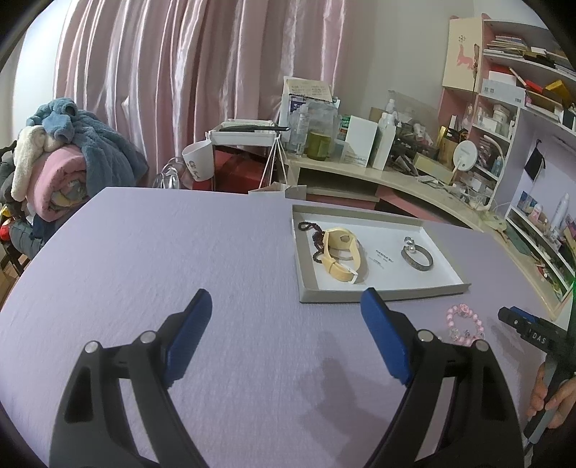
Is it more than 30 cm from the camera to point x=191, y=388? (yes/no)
no
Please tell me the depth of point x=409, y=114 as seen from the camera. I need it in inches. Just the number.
36.7
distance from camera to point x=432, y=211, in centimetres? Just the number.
72.8
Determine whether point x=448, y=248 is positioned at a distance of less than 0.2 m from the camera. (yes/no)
no
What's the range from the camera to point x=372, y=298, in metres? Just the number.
0.100
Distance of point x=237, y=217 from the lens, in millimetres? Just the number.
378
